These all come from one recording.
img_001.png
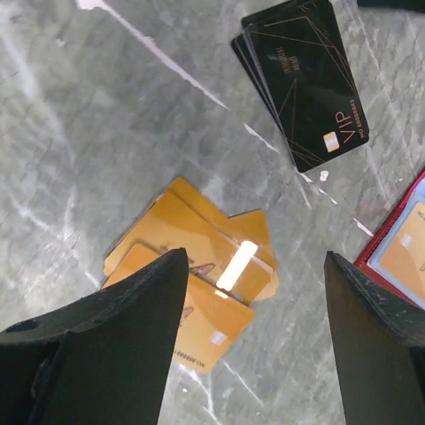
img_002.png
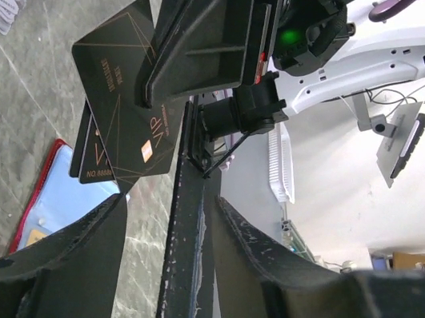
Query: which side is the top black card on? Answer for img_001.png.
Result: right
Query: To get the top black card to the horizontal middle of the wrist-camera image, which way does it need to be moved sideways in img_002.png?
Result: right
